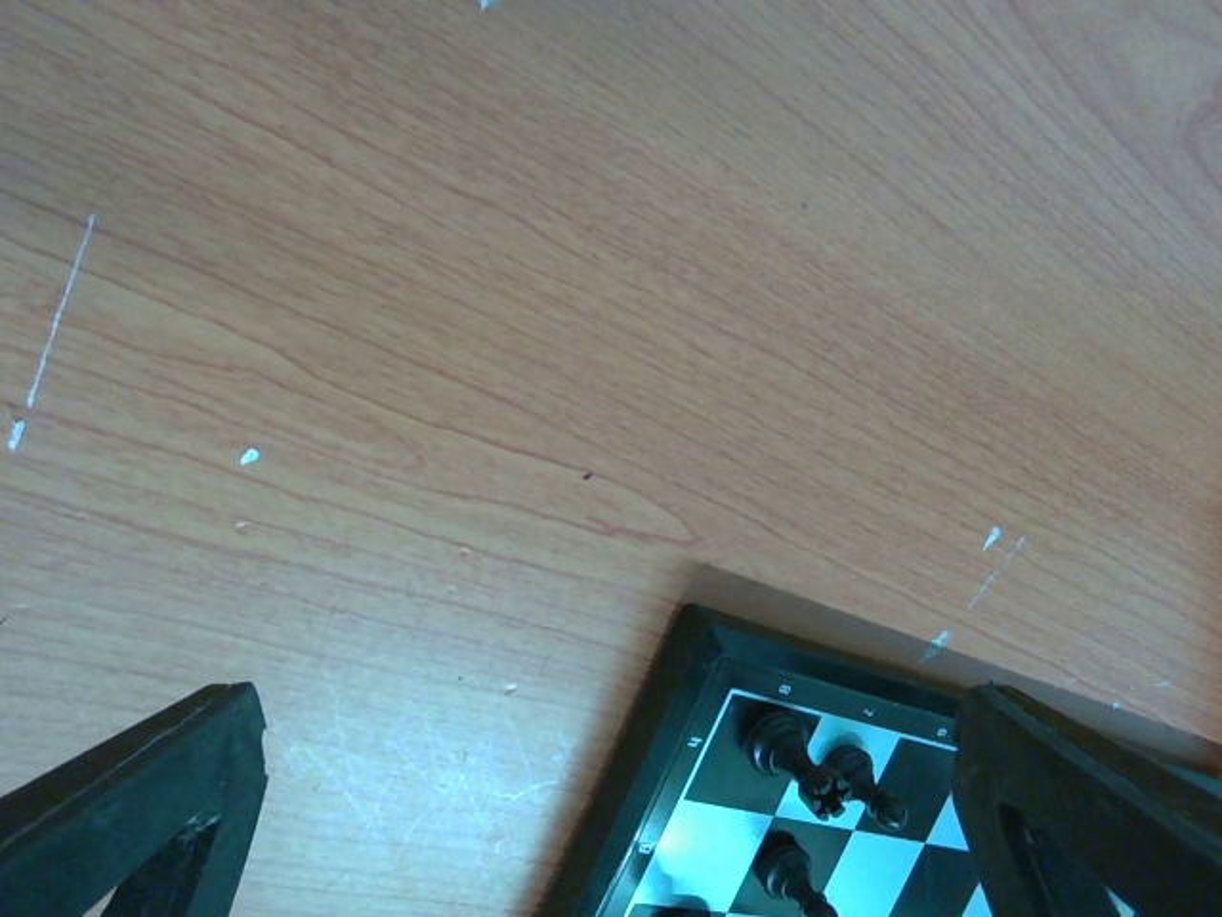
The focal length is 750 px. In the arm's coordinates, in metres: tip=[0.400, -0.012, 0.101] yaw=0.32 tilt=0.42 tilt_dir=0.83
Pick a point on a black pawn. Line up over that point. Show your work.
Black pawn: at (888, 810)
Spot straight below the gripper: (473, 529)
Gap right in the picture ≈ 0.099 m
Gap up in the picture ≈ -0.079 m
Picture right, in the arm's axes = (cos(yaw), sin(yaw)) = (cos(0.32), sin(0.32)) = (0.949, 0.315)
Picture up, in the arm's axes = (-sin(yaw), cos(yaw)) = (-0.315, 0.949)
Move = gap right * picture right + gap up * picture up = 0.099 * (0.949, 0.315) + (-0.079) * (-0.315, 0.949) = (0.119, -0.044) m
Goal = tip + move = (0.400, -0.012) + (0.119, -0.044) = (0.519, -0.056) m
Distance to move = sqrt(0.119^2 + (-0.044)^2) = 0.127 m
Already lined up (within 0.02 m)? 0.127 >= 0.02, so no
